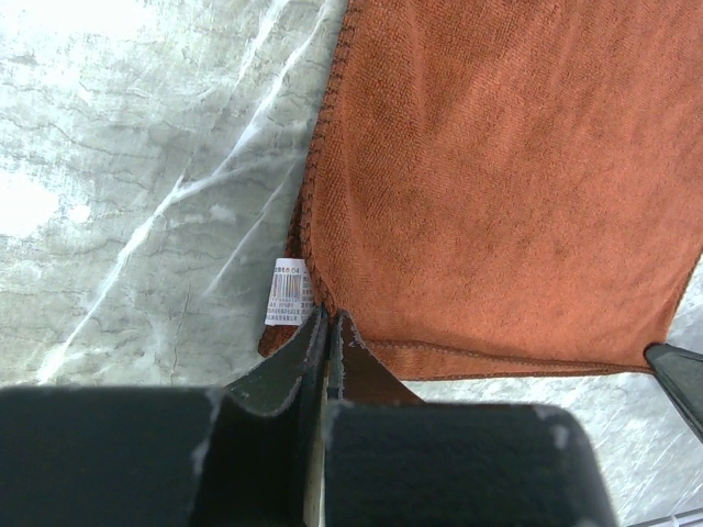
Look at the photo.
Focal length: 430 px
Depth to the spot at pixel 324,205, please. (in m) Reply in plain English.

The camera is 0.153m from the spot at pixel 324,205.

i need the depth for the spot at pixel 213,184
(in m) Reply in plain English.

About 0.143m.

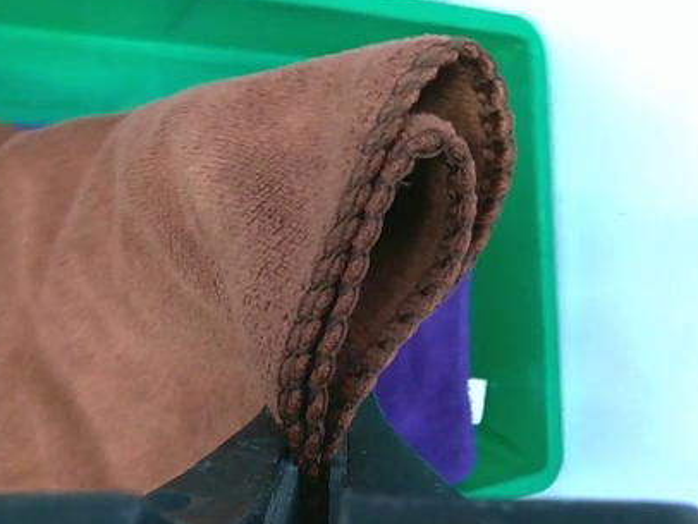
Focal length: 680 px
Depth to the spot at pixel 575,426, please. (in m) Reply in plain English.

The camera is 0.352m from the spot at pixel 575,426.

i need the depth for the spot at pixel 440,318
(in m) Reply in plain English.

About 0.330m.

